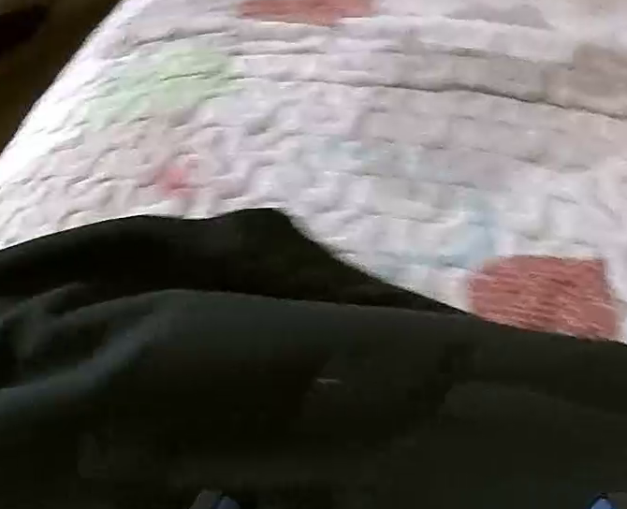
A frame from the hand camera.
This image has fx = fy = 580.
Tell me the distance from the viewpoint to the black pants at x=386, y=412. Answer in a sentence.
That's 7.3 in.
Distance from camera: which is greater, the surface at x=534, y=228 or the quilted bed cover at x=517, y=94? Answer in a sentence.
The quilted bed cover at x=517, y=94 is the farther one.
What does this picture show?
A piece of dark fabric, possibly clothing, lies on a pale quilted cover with coloured patches, and small bits of the gripper show at the bottom edge.
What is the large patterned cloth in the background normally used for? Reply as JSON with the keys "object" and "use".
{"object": "quilt", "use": "covering a bed and keeping people warm"}
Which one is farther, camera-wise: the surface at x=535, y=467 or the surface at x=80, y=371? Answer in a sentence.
The surface at x=80, y=371 is the more distant one.
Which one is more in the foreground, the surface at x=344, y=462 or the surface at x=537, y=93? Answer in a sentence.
The surface at x=344, y=462 is the nearer one.
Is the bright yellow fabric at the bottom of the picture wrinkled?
It's wrinkled, but it's black, not yellow.
